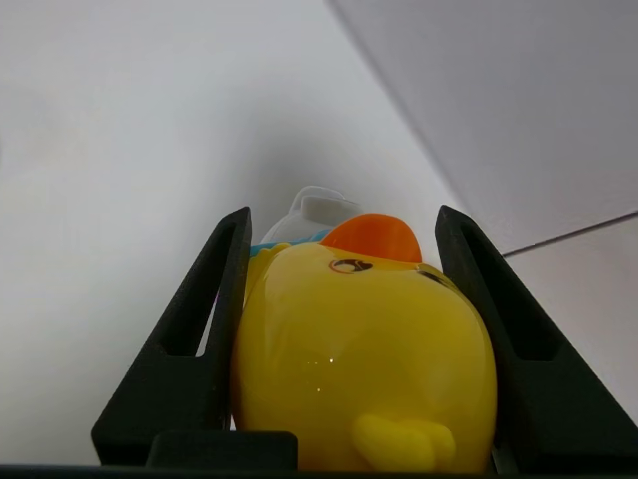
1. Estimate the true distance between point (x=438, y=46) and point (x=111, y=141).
258 millimeters
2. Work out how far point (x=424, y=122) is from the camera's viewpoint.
386 millimeters
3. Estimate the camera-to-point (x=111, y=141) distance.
317 millimeters
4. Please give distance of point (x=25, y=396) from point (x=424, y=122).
364 millimeters
